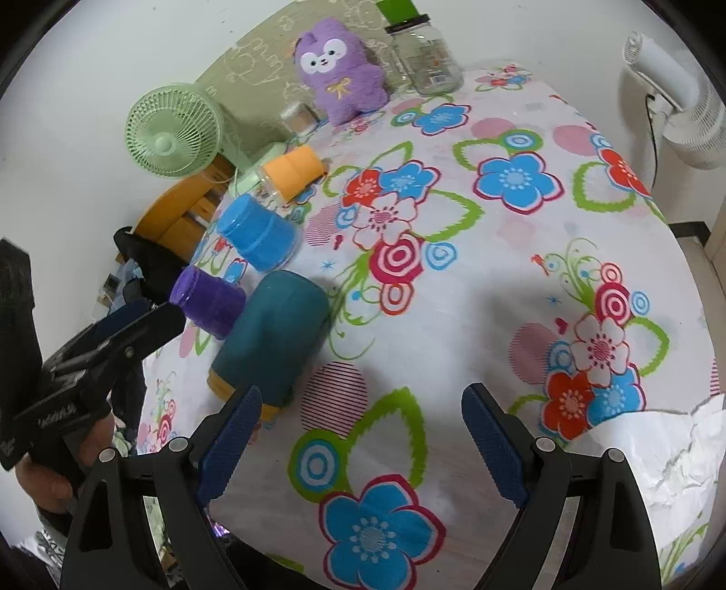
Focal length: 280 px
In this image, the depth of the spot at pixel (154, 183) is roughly 0.669 m.
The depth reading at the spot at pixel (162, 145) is 0.347 m.
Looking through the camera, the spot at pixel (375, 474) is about 0.153 m away.
